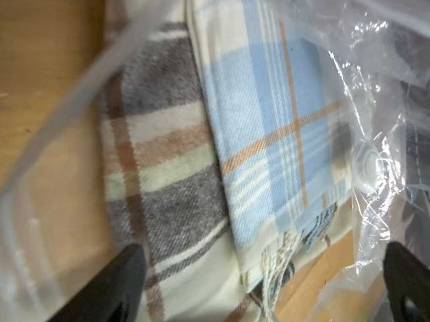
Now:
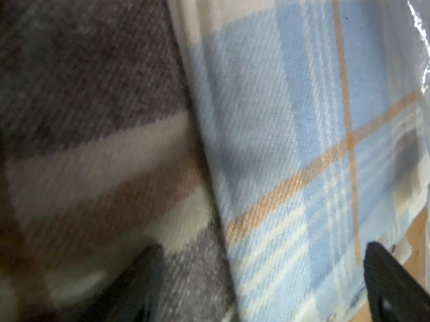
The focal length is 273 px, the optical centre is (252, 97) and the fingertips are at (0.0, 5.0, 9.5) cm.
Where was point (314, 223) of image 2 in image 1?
[274, 170]
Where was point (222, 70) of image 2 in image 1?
[221, 78]
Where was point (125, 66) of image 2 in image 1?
[172, 75]
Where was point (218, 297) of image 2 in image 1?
[217, 207]
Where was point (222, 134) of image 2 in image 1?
[220, 113]
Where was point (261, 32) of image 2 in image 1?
[241, 58]
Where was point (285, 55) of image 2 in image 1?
[254, 71]
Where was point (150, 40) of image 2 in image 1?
[183, 63]
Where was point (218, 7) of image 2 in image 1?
[218, 45]
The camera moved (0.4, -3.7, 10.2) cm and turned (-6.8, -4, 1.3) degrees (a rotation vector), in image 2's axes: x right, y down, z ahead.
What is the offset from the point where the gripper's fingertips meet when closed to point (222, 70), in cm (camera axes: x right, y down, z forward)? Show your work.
In image 1: (221, 78)
Lens distortion: small, but non-square pixels can throw off triangulation
Depth by eye ≈ 10.1 cm
Right of the camera = (x - centre x) · depth / focal length = (222 - 252) · 10.1 / 273 = -1.1 cm
Down from the camera = (y - centre y) · depth / focal length = (70 - 97) · 10.1 / 273 = -1.0 cm
From the fingertips = (right, down, depth) - fingertips = (-1.1, -1.0, 10.1) - (0.0, 5.0, 9.5) = (-1.1, -6.0, 0.6) cm
Between the fingers? no
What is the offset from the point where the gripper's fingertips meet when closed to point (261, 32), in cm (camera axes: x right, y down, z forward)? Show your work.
In image 1: (241, 58)
Lens distortion: small, but non-square pixels can throw off triangulation
Depth by eye ≈ 10.6 cm
Right of the camera = (x - centre x) · depth / focal length = (261 - 252) · 10.6 / 273 = 0.3 cm
Down from the camera = (y - centre y) · depth / focal length = (32 - 97) · 10.6 / 273 = -2.5 cm
From the fingertips = (right, down, depth) - fingertips = (0.3, -2.5, 10.6) - (0.0, 5.0, 9.5) = (0.3, -7.5, 1.1) cm
Between the fingers? no
